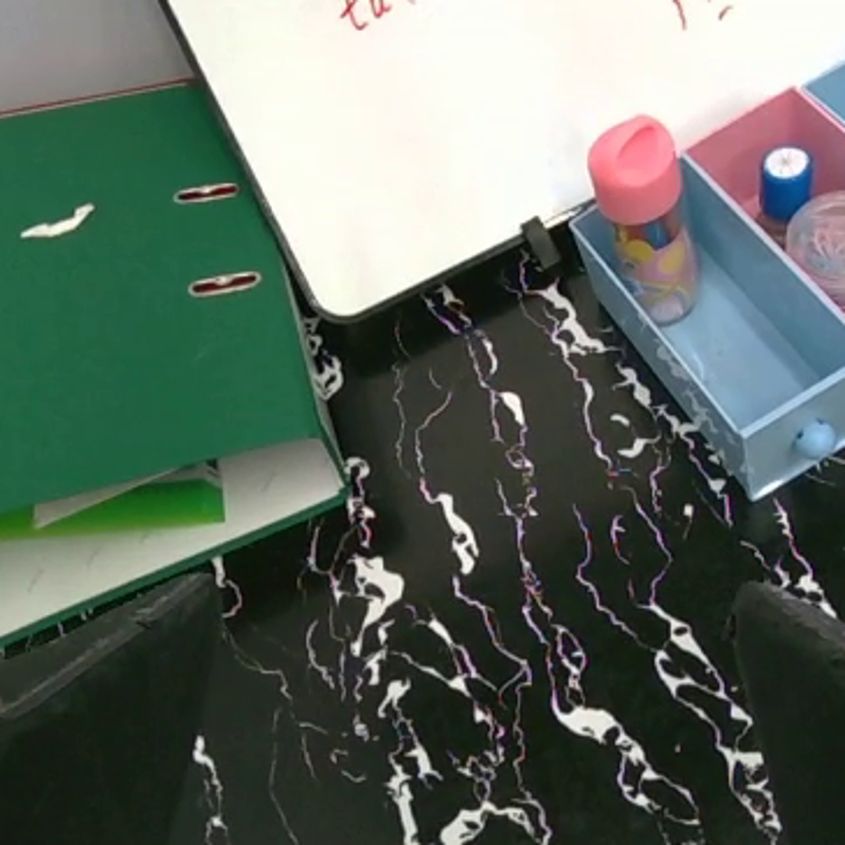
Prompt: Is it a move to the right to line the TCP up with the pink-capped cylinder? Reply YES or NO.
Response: YES

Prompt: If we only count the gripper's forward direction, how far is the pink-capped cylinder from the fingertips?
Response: Approx. 30.7 cm.

